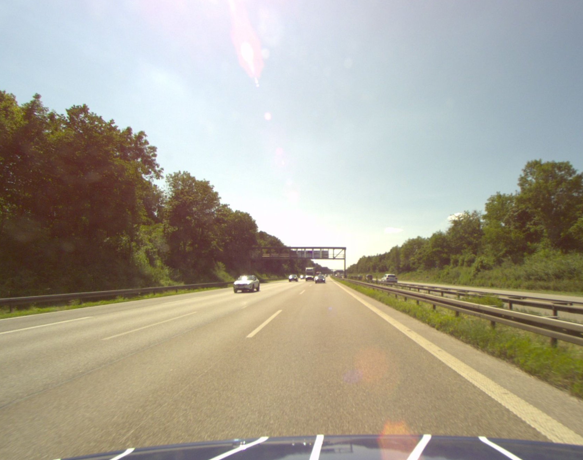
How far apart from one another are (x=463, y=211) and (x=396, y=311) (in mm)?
70263

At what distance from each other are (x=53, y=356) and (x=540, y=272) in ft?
148

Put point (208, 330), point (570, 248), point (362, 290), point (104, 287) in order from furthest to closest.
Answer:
point (570, 248)
point (104, 287)
point (362, 290)
point (208, 330)

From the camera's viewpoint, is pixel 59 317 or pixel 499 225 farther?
pixel 499 225

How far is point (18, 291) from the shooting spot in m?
19.6

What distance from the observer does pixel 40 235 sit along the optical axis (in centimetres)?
2365

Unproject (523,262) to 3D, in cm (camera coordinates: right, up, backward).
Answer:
(3417, -474, -4340)

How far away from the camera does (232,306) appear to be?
16.9 meters

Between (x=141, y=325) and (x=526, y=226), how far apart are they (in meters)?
64.9

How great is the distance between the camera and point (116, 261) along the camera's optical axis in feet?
106

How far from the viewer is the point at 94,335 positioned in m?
9.66

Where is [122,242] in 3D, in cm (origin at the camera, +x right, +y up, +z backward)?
(-1842, -170, -3704)

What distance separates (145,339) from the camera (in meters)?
8.68

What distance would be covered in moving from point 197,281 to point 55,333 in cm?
3313

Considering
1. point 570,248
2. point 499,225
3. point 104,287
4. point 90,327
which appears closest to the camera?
point 90,327

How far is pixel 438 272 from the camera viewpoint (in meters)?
71.2

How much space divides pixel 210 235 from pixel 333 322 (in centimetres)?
5218

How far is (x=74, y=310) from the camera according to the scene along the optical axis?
17.6m

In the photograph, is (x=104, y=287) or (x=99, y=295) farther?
(x=104, y=287)

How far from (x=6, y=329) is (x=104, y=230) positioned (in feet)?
69.2

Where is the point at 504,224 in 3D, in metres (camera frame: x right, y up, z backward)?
(34.17, 0.76, -48.26)

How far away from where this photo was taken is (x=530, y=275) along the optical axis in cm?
3745

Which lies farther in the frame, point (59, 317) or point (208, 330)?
point (59, 317)
